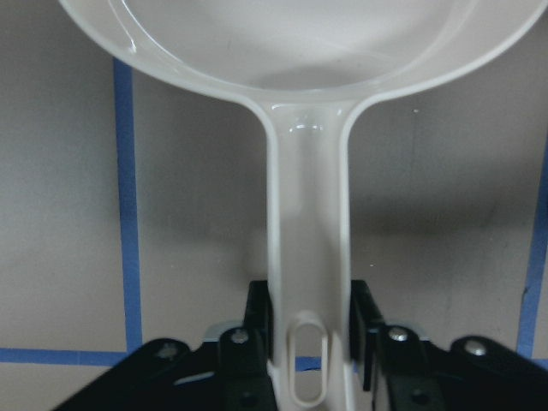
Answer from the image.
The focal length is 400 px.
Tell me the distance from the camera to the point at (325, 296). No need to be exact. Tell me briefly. Its depth is about 16 cm.
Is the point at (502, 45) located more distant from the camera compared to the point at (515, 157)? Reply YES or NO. NO.
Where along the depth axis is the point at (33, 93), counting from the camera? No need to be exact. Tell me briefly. Maybe 22 cm.
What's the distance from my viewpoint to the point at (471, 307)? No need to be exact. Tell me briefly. It's about 24 cm away.
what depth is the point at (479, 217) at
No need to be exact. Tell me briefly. Around 23 cm.
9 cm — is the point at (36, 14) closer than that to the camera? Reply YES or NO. NO.
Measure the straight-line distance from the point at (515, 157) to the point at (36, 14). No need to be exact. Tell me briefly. approx 27 cm
